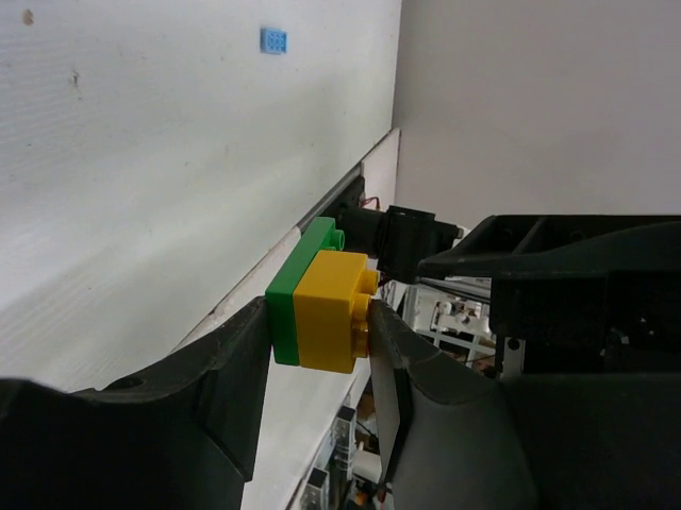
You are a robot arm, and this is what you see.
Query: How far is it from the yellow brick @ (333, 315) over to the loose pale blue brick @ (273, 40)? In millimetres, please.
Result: About 267 mm
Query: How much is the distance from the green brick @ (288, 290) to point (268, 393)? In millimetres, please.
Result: About 377 mm
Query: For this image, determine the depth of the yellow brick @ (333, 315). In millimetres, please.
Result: About 131 mm
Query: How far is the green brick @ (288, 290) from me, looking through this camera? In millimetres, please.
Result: About 133 mm
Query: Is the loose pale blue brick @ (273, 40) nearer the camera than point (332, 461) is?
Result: Yes
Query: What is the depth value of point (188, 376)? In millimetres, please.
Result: About 77 mm
